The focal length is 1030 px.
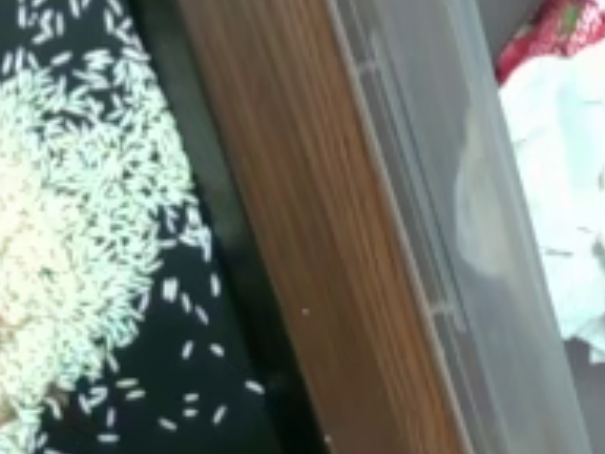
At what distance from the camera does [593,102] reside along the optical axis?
325 mm

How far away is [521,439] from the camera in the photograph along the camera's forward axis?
0.347 m

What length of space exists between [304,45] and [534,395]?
0.134 metres

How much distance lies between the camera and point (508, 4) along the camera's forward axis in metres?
0.335

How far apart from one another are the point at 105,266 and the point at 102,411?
0.048 m

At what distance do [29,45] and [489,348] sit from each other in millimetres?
176

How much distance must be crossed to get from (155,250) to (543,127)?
0.129 meters

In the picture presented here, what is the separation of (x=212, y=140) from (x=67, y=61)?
4.9 centimetres

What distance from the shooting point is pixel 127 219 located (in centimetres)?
32.4

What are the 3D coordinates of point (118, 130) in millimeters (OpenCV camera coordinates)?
(-56, -29, 320)

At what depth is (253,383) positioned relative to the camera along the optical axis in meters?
0.341

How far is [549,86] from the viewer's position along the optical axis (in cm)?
32.3

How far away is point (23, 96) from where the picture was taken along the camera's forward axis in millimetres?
312

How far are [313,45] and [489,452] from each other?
157 mm

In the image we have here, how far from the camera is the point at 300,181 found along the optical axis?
337 mm

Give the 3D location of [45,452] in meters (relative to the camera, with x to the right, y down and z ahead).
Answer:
(-0.084, 0.074, 0.330)

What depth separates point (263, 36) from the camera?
327mm

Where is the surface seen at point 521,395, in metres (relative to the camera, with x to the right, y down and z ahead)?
(0.073, 0.056, 0.336)
